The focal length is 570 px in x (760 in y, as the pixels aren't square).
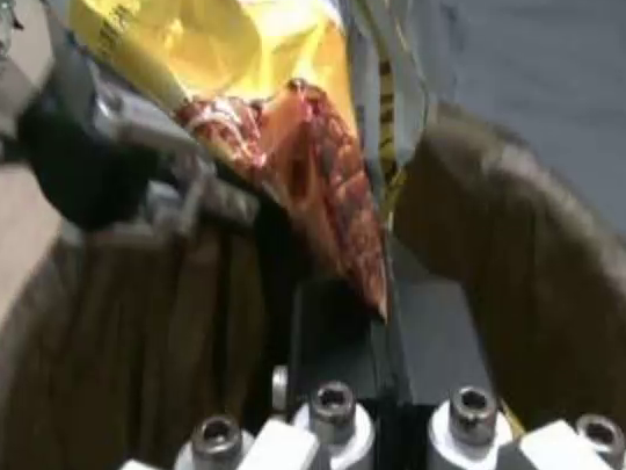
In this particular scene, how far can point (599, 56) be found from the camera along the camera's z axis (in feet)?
2.954

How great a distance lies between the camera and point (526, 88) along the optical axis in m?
0.762

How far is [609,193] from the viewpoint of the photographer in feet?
1.911

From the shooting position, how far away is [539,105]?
0.726 meters
